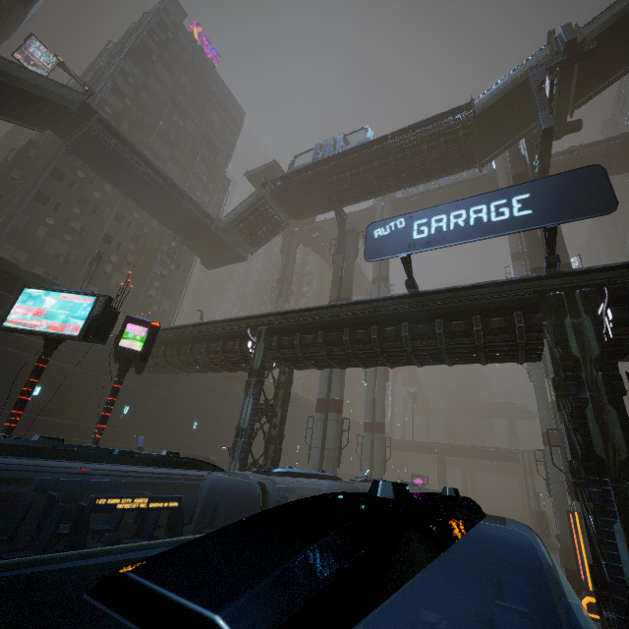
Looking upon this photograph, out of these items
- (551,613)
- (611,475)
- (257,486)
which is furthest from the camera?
(611,475)

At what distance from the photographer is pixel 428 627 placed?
429 centimetres

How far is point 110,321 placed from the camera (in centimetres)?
1048

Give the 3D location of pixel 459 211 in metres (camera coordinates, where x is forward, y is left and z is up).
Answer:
(11.55, -5.33, 3.77)

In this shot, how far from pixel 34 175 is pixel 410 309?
36.4 metres

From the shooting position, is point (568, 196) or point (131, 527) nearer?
point (131, 527)

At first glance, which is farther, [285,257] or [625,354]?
[285,257]

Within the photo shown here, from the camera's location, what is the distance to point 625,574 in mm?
7840

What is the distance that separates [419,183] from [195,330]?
22785 millimetres

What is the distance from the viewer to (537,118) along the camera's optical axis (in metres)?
24.8

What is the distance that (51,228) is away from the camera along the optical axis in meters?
28.5

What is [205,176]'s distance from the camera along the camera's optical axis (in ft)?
150

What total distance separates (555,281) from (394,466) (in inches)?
2974

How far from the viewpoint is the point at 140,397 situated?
943 inches

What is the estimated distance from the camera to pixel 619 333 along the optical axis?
1008 cm

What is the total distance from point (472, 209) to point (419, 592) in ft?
36.4

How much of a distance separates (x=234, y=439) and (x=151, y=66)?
47.6 metres

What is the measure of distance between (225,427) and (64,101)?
29300 mm

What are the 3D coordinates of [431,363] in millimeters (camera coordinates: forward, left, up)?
(14078, -5257, -2178)

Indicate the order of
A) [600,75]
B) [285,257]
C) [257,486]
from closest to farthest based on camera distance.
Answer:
[257,486] → [600,75] → [285,257]

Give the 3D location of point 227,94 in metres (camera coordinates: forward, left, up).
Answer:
(54.25, 15.00, 37.89)

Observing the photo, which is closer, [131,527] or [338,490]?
[131,527]

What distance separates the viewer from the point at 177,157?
43.5m
